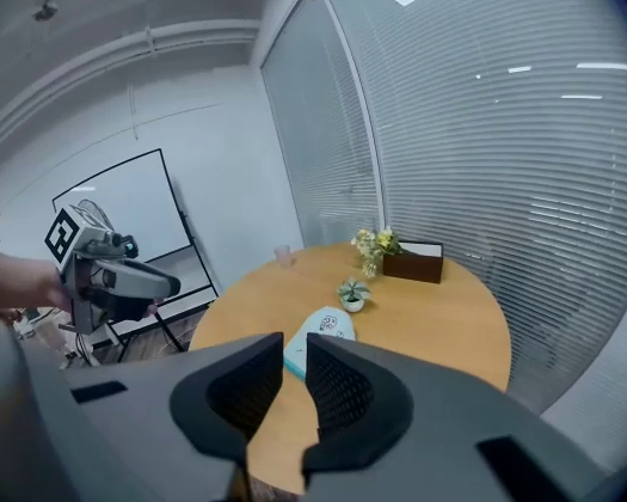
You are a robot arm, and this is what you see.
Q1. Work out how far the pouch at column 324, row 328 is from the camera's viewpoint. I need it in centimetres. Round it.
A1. 43 centimetres.

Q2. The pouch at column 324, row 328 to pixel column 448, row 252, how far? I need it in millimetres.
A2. 693 millimetres.

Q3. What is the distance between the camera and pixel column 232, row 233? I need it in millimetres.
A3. 1906 millimetres.

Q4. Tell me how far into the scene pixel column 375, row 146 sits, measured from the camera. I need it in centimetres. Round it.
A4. 84 centimetres.

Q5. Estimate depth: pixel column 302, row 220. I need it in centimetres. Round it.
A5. 189 centimetres.

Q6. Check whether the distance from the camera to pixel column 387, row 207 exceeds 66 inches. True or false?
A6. False.

